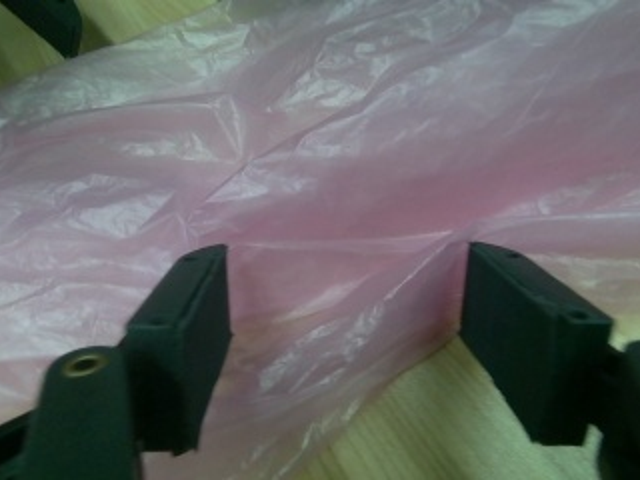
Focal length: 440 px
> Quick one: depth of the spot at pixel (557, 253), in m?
roughly 0.116 meters
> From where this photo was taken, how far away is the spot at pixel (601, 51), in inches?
roughly 6.1 inches
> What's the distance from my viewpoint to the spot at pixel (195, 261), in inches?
roughly 3.5 inches
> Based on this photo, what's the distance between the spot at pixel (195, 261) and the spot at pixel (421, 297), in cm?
roughly 5.3 centimeters
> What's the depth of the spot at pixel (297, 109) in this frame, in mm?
roughly 149 millimeters
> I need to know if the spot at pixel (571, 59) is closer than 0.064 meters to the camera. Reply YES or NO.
NO
